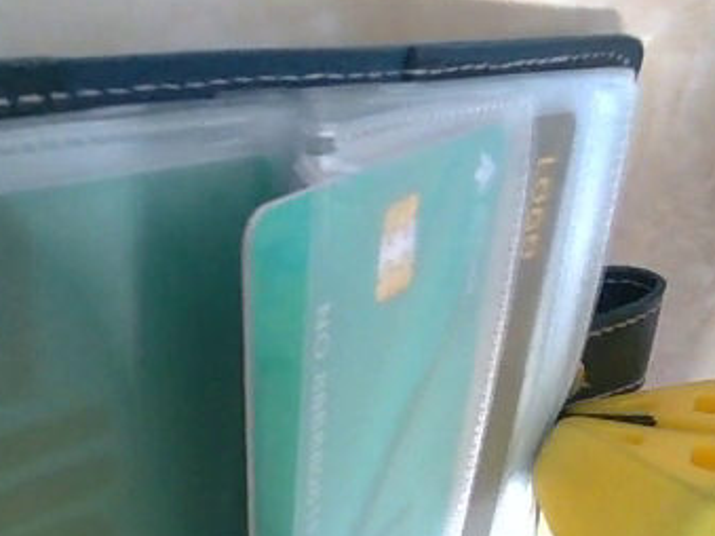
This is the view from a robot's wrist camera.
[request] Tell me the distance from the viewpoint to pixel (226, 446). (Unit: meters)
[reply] 0.098 meters
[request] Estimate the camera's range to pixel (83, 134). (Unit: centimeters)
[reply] 7.5 centimeters
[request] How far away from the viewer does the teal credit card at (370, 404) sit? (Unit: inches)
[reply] 3.8 inches
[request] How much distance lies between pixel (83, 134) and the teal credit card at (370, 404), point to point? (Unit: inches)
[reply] 1.8 inches
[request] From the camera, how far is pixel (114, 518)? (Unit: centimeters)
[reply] 8.8 centimeters
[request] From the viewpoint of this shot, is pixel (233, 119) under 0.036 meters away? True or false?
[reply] false
